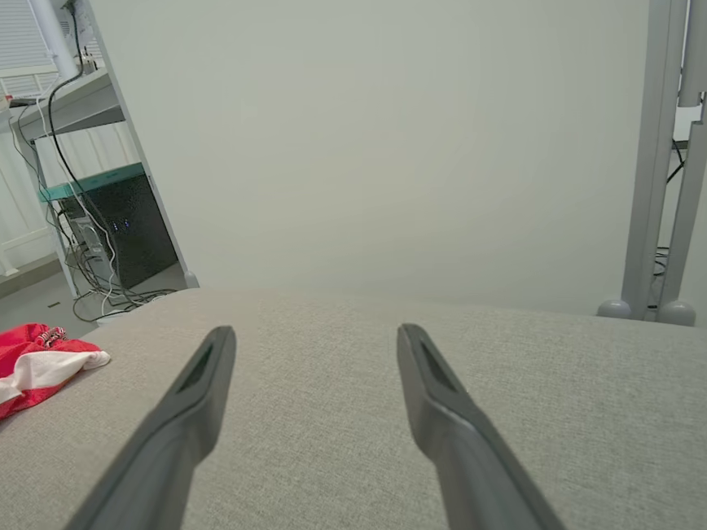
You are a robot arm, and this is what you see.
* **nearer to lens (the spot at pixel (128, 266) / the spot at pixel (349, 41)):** The spot at pixel (349, 41)
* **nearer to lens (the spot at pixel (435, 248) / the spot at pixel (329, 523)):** The spot at pixel (329, 523)
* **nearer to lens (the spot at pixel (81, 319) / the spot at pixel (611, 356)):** The spot at pixel (611, 356)
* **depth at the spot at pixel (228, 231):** 904 mm
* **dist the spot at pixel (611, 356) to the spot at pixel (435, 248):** 403 mm
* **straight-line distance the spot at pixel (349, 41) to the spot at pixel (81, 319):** 1407 mm
